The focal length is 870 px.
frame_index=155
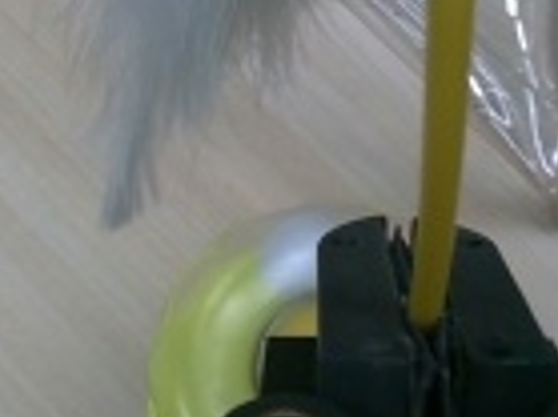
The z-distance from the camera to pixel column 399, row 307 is 9.3 centimeters.
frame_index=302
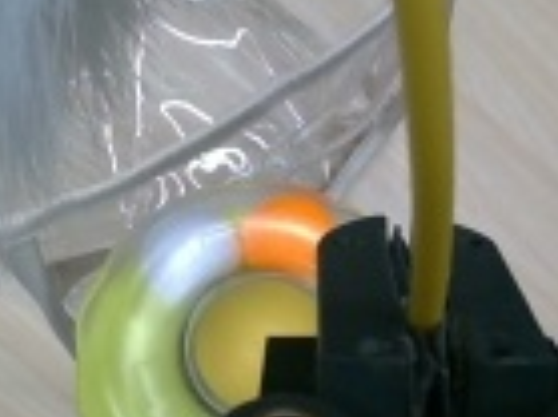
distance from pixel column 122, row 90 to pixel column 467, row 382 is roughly 40.3 centimeters
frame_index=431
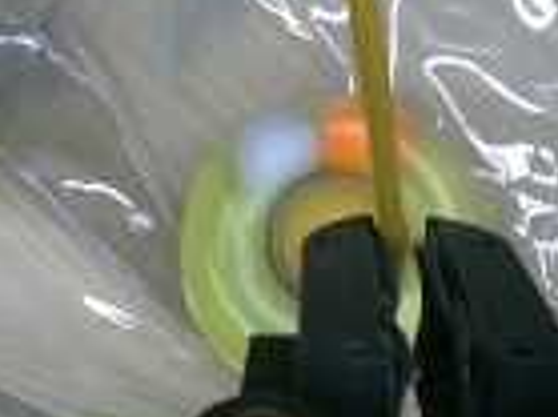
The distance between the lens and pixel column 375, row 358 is 8.1 centimeters.
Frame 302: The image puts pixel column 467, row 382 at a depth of 7.9 centimeters.
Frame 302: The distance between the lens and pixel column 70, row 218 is 44.6 centimeters.
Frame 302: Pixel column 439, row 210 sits 8.4 centimeters from the camera.
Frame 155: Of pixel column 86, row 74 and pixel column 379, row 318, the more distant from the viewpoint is pixel column 86, row 74.
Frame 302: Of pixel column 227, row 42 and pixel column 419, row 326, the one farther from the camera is pixel column 227, row 42.
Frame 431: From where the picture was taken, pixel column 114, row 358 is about 28.3 centimeters away.
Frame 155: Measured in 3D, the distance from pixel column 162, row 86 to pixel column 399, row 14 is 8.2 centimeters.
